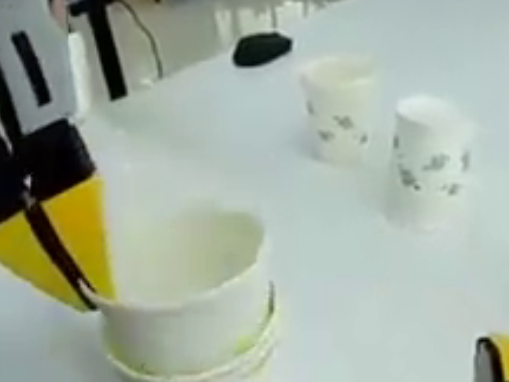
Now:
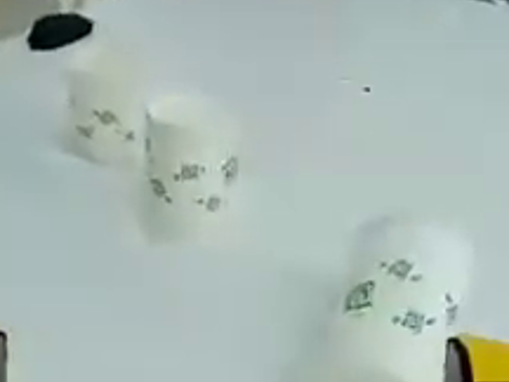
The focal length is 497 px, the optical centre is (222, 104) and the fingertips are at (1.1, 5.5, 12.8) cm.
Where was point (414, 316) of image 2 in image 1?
out of view
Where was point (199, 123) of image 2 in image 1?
[439, 120]
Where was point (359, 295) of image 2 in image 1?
out of view
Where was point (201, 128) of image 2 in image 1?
[442, 124]
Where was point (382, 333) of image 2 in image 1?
out of view
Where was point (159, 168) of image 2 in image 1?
[408, 161]
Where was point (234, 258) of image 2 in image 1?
[472, 237]
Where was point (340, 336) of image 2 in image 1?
out of view
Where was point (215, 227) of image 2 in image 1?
[456, 210]
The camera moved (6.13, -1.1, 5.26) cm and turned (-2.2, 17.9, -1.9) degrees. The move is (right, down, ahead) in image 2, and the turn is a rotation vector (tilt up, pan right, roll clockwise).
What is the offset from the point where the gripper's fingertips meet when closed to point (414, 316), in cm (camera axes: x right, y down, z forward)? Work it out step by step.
In image 1: out of view, so can't triangulate
Depth ≈ 19.2 cm
Right of the camera ≈ 8.4 cm
Down from the camera ≈ 9.3 cm
Offset = (right, down, depth) − fingertips = (8.4, 9.3, 19.2) − (1.1, 5.5, 12.8) = (7.3, 3.8, 6.4) cm
Would closing now pinch that exact spot? no
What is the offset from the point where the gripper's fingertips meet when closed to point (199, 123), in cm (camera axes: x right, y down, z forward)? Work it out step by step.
In image 1: (439, 120)
Lens distortion: too large to triangulate
Depth ≈ 29.9 cm
Right of the camera = (x − centre x) × depth ÷ focal length = (199 − 222) × 29.9 ÷ 497 = -1.4 cm
Down from the camera = (y − centre y) × depth ÷ focal length = (123 − 104) × 29.9 ÷ 497 = 1.1 cm
Offset = (right, down, depth) − fingertips = (-1.4, 1.1, 29.9) − (1.1, 5.5, 12.8) = (-2.5, -4.4, 17.1) cm
Would closing now pinch that exact spot? no
